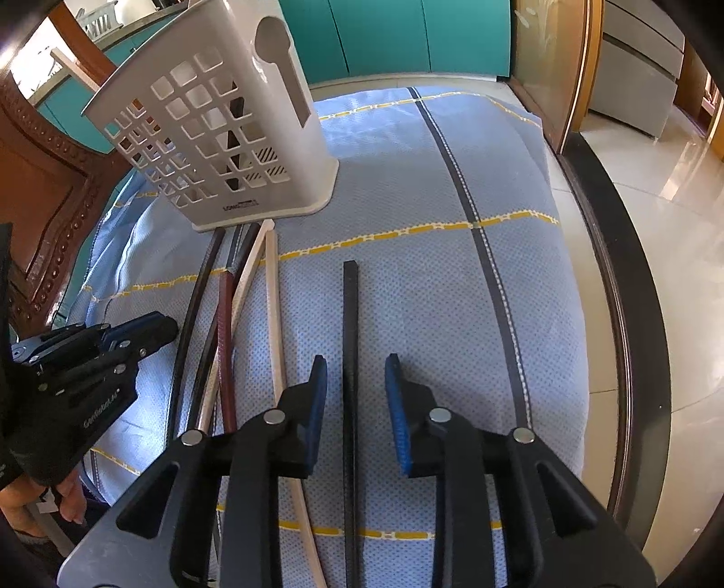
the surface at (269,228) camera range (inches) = 7
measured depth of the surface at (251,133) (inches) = 5
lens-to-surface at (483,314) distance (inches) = 5
